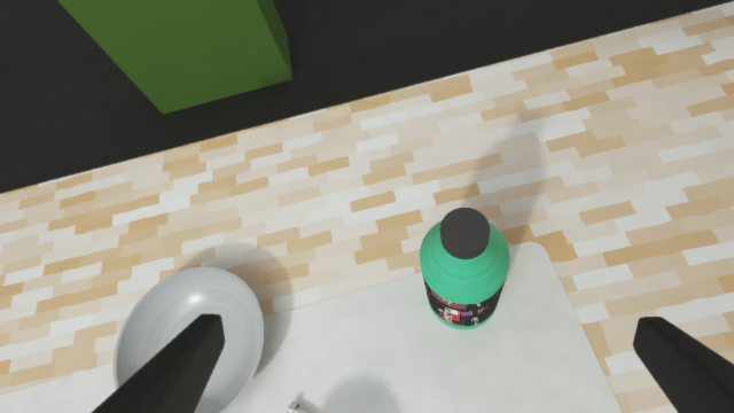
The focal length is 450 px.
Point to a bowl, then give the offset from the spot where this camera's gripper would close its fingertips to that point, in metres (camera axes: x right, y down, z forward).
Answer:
(179,311), offset (-0.198, 0.074, 0.337)

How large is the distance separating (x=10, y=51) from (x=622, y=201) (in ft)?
7.734

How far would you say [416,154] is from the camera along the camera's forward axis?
484 millimetres

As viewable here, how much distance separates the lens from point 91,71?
173.0 centimetres

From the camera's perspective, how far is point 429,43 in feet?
4.876

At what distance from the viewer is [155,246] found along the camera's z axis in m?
0.492

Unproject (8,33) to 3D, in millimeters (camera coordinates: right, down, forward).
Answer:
(-1550, -746, 1942)

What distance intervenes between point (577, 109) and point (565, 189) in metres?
0.098

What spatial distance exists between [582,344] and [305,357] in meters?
0.238

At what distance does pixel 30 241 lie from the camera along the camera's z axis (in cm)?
52.5

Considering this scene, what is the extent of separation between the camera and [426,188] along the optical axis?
0.464m

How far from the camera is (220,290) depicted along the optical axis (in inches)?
17.21

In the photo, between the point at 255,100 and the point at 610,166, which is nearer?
the point at 610,166

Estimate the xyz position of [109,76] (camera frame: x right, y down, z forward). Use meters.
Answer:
(-0.974, -0.493, 1.699)

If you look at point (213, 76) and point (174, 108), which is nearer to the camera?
point (213, 76)

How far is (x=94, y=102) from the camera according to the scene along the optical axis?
1.648m

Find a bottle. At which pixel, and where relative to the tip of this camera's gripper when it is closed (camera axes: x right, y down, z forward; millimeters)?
[463,269], offset (48, 11, 183)

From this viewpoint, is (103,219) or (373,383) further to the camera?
(103,219)

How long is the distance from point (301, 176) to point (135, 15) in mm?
1028
